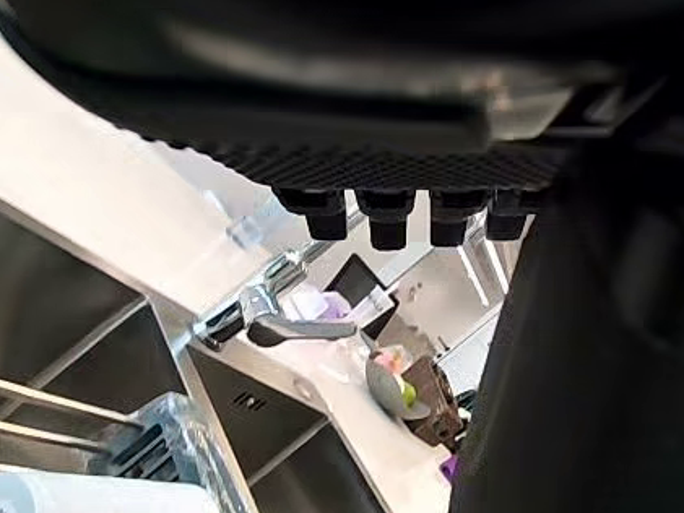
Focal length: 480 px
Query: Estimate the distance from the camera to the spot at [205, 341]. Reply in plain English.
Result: Roughly 52.2 centimetres.
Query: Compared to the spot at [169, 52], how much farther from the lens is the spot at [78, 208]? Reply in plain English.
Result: 57.5 centimetres, approximately.
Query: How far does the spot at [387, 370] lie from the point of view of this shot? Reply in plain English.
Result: It's about 113.4 centimetres away.
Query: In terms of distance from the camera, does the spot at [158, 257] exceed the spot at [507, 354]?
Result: Yes.
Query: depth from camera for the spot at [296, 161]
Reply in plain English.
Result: That's 7.5 centimetres.
